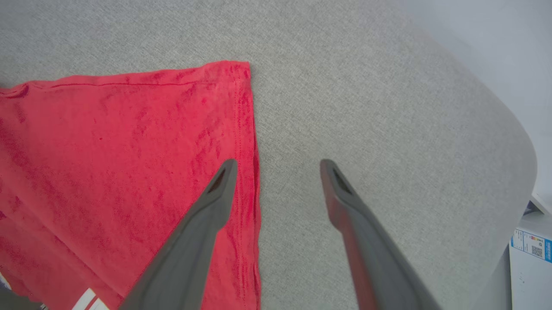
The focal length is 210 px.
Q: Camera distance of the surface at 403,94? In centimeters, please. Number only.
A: 23.6
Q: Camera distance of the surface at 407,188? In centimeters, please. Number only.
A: 23.5
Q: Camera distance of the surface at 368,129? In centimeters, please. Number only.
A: 22.6
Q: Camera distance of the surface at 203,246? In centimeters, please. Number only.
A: 7.0
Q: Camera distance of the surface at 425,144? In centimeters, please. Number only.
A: 24.0
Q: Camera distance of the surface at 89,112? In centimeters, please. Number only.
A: 18.7
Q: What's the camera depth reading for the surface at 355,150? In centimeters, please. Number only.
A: 22.3
